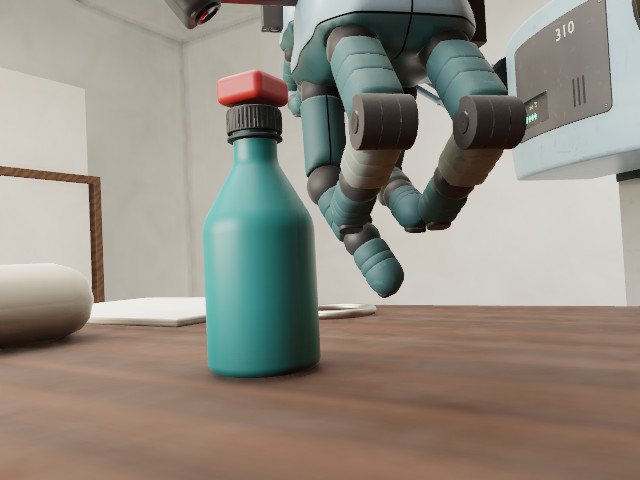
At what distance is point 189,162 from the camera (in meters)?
4.619

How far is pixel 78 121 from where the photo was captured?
3.276 meters

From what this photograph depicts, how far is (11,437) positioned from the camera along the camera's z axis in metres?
0.182

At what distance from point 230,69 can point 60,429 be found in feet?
14.628

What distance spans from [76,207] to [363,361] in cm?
328.9

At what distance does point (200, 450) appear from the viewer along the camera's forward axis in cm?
16.1

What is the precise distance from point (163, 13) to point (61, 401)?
4.371m

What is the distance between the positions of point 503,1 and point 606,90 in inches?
115.39

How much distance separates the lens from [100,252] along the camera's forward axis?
3.338 metres

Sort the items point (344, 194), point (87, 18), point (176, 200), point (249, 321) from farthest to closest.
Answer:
point (176, 200) > point (87, 18) > point (249, 321) > point (344, 194)

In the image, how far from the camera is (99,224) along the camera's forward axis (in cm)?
334.4

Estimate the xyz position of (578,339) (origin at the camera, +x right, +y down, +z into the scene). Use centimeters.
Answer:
(14.9, 5.7, 32.0)

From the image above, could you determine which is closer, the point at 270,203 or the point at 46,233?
the point at 270,203

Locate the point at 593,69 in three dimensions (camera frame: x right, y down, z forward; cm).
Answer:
(33.4, -20.8, 67.9)

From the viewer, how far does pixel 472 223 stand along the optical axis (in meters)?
3.331

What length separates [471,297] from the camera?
3334 mm

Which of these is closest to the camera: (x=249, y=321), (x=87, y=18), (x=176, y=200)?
(x=249, y=321)

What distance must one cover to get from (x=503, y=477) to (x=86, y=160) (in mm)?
3522

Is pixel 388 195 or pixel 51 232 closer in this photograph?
pixel 388 195

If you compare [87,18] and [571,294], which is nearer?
[571,294]

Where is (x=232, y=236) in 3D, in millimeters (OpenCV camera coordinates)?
(-40, -2, 254)

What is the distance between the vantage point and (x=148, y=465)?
0.494ft

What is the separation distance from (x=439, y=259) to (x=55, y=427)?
11.011 ft
